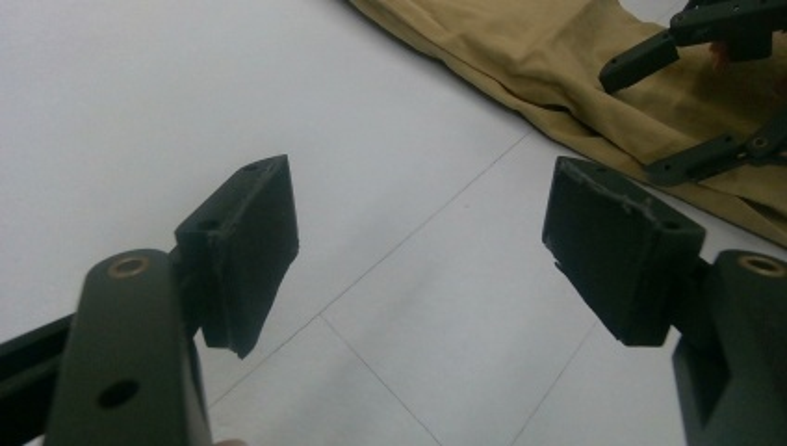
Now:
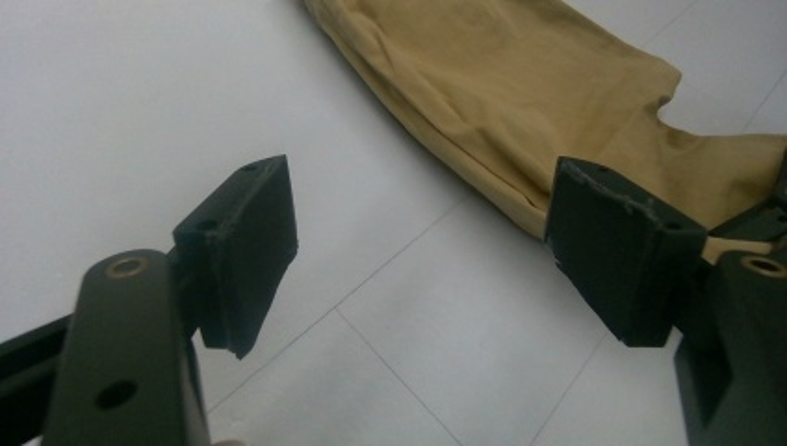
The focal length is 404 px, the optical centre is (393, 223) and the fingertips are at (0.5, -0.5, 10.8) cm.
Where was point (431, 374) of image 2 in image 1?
[415, 377]
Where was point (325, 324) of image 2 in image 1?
[310, 330]
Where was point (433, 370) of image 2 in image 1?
[417, 373]
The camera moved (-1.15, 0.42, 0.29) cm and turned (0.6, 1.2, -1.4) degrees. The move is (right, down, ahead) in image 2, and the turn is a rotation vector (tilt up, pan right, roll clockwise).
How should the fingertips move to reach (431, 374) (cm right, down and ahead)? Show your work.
In image 1: (415, 377)
Lens distortion: small
With the camera's turn undone = (415, 377) rotated by (-0.6, -1.2, 1.4) degrees = (403, 382)
Shift in x = 403 − 431 = -28 px
Pixels from centre = 403 − 393 = 10 px
Depth = (focal length × move right − pixels from centre × move ahead) ÷ shift = (404 × (-1.15) − 10 × 0.29) ÷ (-28) = (-464.6 − 2.9) ÷ (-28) = -467.5 ÷ (-28) = 16.7 cm
Right of the camera = (x − centre x) × depth ÷ focal length = (431 − 393) × 16.7 ÷ 404 = 1.6 cm
Down from the camera = (y − centre y) × depth ÷ focal length = (374 − 223) × 16.7 ÷ 404 = 6.2 cm
From the fingertips = (right, down, depth) − fingertips = (1.6, 6.2, 16.7) − (0.5, -0.5, 10.8) = (1.1, 6.7, 5.9) cm
Between the fingers? no
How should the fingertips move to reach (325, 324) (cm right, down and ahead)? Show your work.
In image 1: (310, 330)
Lens distortion: small
With the camera's turn undone = (310, 330) rotated by (-0.6, -1.2, 1.4) degrees = (298, 333)
Shift in x = 298 − 325 = -27 px
Pixels from centre = 298 − 393 = -95 px
Depth = (focal length × move right − pixels from centre × move ahead) ÷ shift = (404 × (-1.15) − (-95) × 0.29) ÷ (-27) = (-464.6 − (-27.55)) ÷ (-27) = -437.05 ÷ (-27) = 16.2 cm
Right of the camera = (x − centre x) × depth ÷ focal length = (325 − 393) × 16.2 ÷ 404 = -2.7 cm
Down from the camera = (y − centre y) × depth ÷ focal length = (324 − 223) × 16.2 ÷ 404 = 4.0 cm
From the fingertips = (right, down, depth) − fingertips = (-2.7, 4.0, 16.2) − (0.5, -0.5, 10.8) = (-3.2, 4.5, 5.4) cm
Between the fingers? no
